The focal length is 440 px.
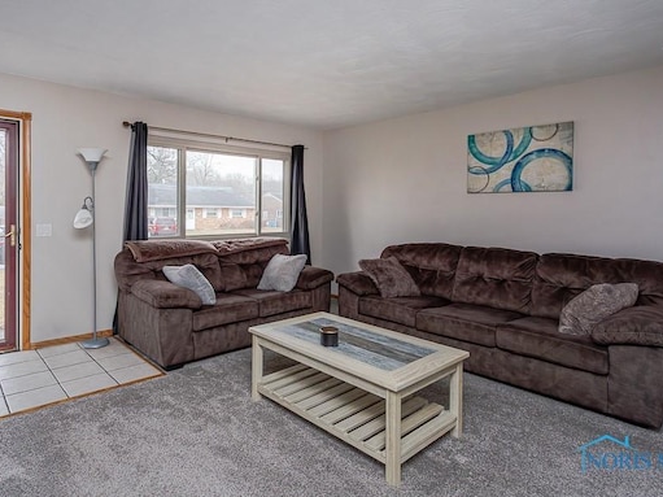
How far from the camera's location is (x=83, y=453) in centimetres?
221

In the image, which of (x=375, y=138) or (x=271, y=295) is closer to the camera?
(x=271, y=295)

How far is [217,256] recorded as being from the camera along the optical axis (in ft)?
14.8

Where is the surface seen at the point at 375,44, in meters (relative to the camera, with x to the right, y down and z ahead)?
(0.30, -1.40, 3.03)

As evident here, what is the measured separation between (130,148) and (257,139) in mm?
1596

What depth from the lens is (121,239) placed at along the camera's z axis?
170 inches

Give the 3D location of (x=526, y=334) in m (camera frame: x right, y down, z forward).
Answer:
(1.35, 0.59, 3.14)

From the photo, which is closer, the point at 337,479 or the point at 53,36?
the point at 337,479

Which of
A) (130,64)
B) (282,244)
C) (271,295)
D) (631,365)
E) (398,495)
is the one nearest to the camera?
(398,495)

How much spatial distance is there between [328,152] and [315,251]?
1.42m

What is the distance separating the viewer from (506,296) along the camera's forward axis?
12.6ft

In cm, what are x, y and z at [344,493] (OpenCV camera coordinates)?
(6, 111, 198)

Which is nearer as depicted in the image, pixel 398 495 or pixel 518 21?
pixel 398 495

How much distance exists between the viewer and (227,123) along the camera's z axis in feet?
16.6

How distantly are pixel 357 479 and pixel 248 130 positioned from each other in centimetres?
423

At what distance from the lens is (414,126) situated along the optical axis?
16.9 ft

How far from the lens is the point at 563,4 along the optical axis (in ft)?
8.20

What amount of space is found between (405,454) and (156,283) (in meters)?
2.49

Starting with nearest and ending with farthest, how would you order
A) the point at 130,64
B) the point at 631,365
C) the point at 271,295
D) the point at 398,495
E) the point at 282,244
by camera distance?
the point at 398,495
the point at 631,365
the point at 130,64
the point at 271,295
the point at 282,244

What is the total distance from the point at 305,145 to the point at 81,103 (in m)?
2.85

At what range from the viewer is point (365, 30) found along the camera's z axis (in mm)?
2799

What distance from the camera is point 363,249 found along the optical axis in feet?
19.2

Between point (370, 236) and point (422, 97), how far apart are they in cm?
193
